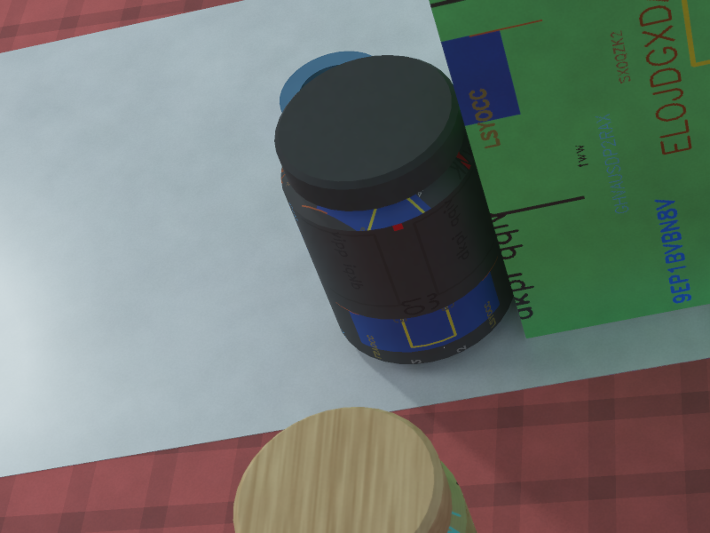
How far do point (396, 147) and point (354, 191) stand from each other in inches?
0.84

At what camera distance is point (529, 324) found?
631 millimetres

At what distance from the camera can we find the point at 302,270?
2.272 ft

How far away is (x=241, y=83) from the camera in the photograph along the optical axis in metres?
0.783

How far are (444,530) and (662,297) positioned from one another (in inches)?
8.41

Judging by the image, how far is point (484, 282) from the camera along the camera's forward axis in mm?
620

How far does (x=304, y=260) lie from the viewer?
69.6cm

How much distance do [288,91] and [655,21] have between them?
24.8 cm

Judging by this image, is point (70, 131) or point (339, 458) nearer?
point (339, 458)

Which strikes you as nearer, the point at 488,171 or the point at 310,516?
the point at 310,516

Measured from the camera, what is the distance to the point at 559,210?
58.6 cm

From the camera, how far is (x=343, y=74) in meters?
0.608

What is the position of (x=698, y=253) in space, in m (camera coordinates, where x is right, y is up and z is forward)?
(0.125, 0.005, 0.605)

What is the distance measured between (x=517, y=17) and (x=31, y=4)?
16.36 inches

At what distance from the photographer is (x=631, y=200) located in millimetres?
584

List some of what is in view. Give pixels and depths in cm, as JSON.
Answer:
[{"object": "jar", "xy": [393, 209], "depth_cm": 57.9}]

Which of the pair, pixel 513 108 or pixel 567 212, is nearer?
pixel 513 108

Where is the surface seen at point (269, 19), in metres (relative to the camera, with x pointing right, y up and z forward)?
(-0.042, 0.120, 0.810)
